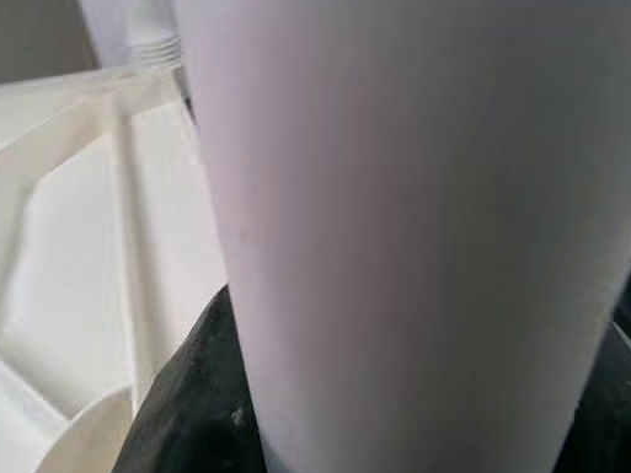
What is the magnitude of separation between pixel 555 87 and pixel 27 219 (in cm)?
27.3

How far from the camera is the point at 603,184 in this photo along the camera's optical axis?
1.88 inches

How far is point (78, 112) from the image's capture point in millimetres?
350

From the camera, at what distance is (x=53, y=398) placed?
0.15 meters

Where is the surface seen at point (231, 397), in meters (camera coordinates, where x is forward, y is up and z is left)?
(0.061, -0.019, 0.010)

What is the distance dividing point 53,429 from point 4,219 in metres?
0.16

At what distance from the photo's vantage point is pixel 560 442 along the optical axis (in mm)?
61

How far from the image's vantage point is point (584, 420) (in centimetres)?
6.0

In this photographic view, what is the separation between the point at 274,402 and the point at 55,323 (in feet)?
0.50

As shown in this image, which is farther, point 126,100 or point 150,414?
point 126,100

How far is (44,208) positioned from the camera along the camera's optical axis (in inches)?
10.49

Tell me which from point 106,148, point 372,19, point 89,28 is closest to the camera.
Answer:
point 372,19

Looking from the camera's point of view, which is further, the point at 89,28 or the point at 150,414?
the point at 89,28

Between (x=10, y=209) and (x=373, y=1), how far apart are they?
28.3 cm

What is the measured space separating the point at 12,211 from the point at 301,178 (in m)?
0.27

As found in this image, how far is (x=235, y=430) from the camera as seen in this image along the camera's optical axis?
0.06 m

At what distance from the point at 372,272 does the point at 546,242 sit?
0.059 feet

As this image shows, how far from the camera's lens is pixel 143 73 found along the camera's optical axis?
371mm

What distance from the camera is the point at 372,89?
1.74 inches

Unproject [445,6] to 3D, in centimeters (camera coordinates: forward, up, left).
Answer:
(4.0, 1.9, -1.1)

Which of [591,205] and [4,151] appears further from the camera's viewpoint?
[4,151]

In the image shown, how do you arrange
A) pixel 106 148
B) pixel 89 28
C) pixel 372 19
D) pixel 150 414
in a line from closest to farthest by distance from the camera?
pixel 372 19 → pixel 150 414 → pixel 106 148 → pixel 89 28

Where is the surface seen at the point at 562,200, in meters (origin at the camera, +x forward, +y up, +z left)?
(0.047, 0.003, -0.024)
